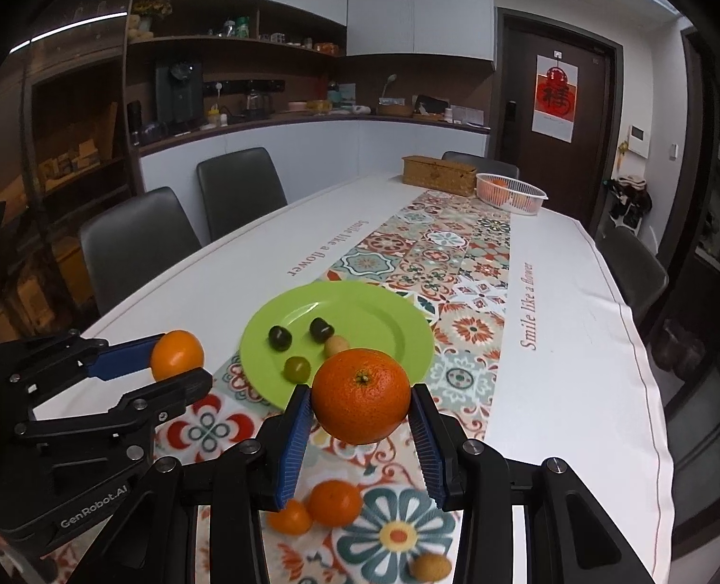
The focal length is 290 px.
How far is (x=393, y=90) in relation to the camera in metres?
1.850

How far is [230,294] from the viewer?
1.393 ft

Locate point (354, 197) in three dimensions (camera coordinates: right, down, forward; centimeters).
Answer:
(-1.7, -27.9, 83.5)

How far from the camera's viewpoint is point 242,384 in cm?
28.6

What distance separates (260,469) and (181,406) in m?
0.070

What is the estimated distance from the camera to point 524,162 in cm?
185.6

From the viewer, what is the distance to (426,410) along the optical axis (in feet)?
0.307

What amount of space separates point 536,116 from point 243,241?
2247 millimetres

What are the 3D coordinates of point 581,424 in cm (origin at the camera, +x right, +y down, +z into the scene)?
(25.0, 14.3, 23.3)

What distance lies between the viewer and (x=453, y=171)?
0.902m

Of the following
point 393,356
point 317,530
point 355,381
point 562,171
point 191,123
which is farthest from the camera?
point 562,171

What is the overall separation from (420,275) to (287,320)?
0.231m

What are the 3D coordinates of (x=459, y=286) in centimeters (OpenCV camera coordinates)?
(16.0, -1.1, 45.3)

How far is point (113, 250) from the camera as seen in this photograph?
24.92 inches

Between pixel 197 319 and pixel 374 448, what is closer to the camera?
pixel 374 448

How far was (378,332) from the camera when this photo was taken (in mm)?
350

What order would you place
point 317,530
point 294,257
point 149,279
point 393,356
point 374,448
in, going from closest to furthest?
point 317,530 < point 374,448 < point 393,356 < point 294,257 < point 149,279

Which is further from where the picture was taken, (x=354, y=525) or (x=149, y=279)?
(x=149, y=279)

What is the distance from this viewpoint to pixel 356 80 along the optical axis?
191.4cm

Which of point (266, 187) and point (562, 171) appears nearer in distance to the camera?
point (266, 187)

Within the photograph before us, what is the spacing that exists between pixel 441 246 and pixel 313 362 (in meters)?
0.378

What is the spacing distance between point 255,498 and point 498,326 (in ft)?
1.261

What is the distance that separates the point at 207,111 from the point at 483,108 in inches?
69.43
